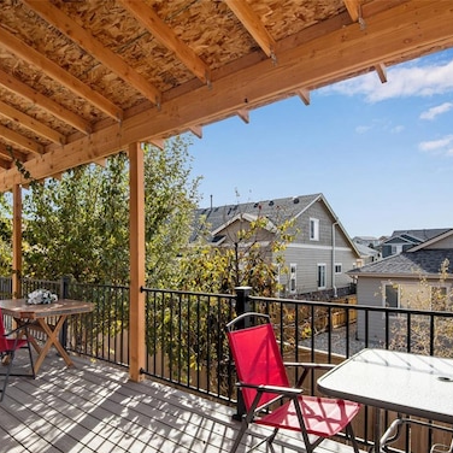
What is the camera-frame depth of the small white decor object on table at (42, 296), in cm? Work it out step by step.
Edge pixels: (26, 296), (58, 296)
Physical size across the line of sight: about 36.6 cm
Apparent size = 58 - 26 = 32 px
Focal length: about 390 px
Depth = focal length * physical size / apparent size = 390 * 36.6 / 32 = 446.1 cm
